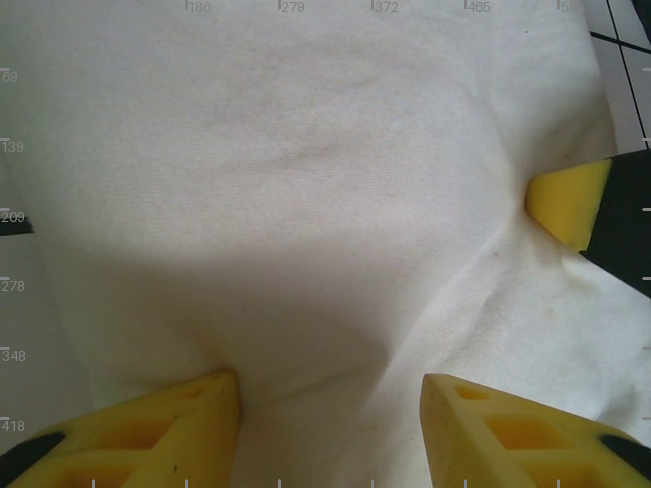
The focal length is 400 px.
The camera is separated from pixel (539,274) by 169 mm.
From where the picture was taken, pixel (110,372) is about 92 mm away.
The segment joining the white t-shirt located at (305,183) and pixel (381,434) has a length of 74 mm.
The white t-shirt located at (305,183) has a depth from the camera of 110 mm.
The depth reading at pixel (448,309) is 136 mm.
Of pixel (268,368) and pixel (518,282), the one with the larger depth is pixel (518,282).
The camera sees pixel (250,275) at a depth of 101 mm.
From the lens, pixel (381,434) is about 115 mm away.
